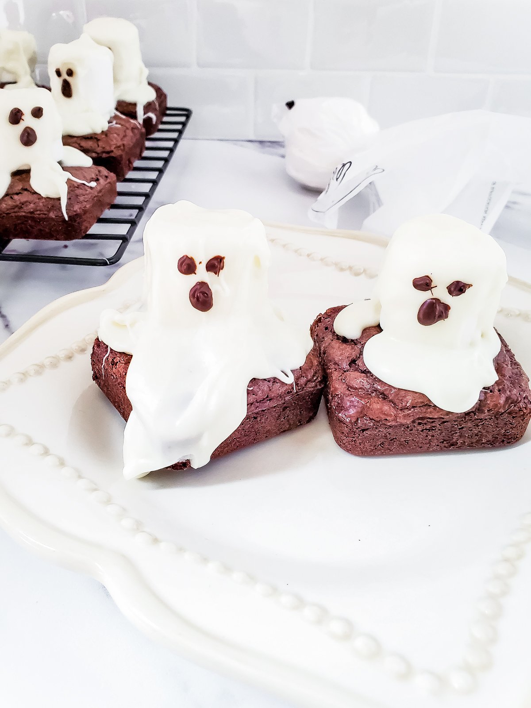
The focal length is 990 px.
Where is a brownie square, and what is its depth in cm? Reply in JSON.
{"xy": [261, 398], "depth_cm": 26.2}
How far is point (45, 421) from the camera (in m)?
0.26
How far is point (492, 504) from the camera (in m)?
0.25
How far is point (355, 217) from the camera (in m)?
0.39
